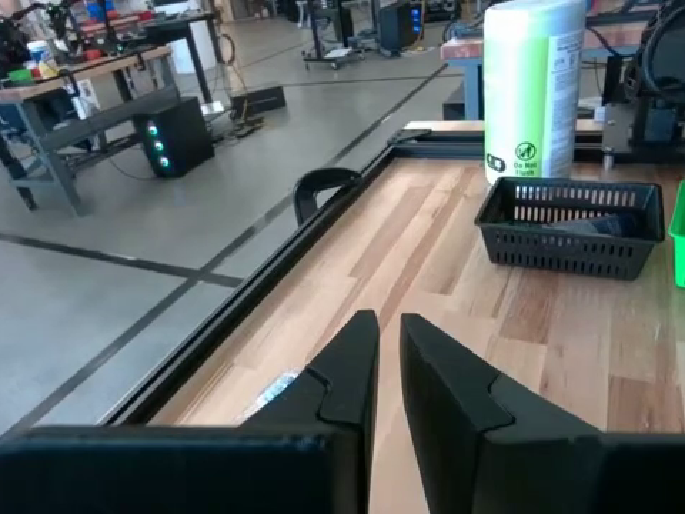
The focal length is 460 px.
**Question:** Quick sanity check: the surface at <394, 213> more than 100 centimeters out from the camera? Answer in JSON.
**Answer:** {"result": false}

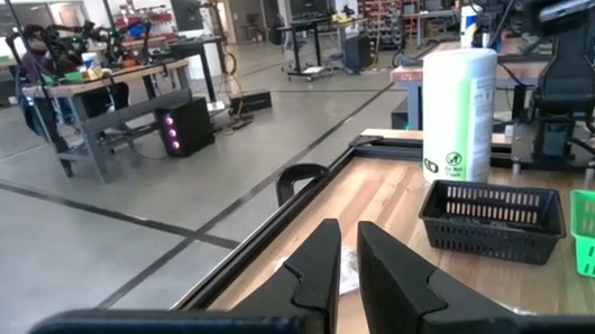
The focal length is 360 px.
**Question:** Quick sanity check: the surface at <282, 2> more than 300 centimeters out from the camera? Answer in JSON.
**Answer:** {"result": true}

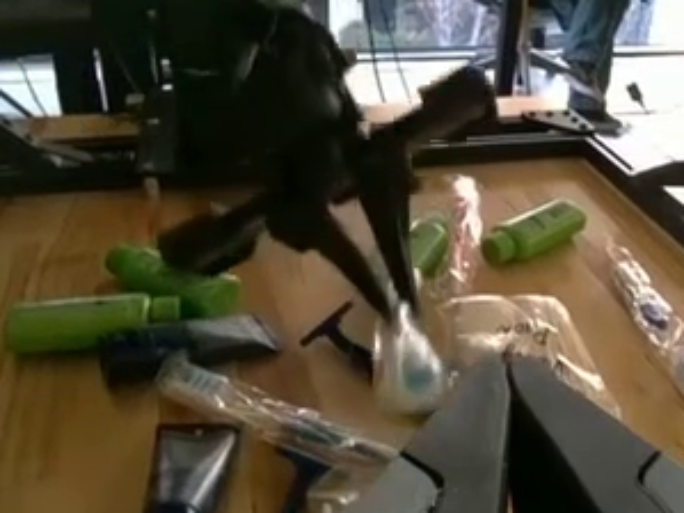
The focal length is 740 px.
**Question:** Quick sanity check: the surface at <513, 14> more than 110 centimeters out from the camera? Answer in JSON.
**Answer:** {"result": true}

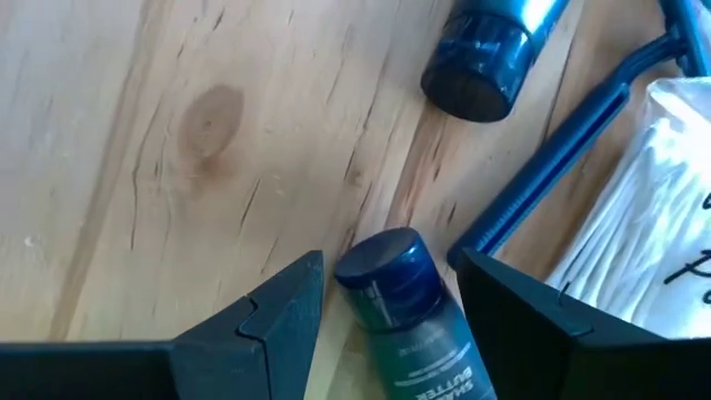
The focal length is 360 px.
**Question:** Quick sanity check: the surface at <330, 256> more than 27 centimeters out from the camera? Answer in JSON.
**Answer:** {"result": false}

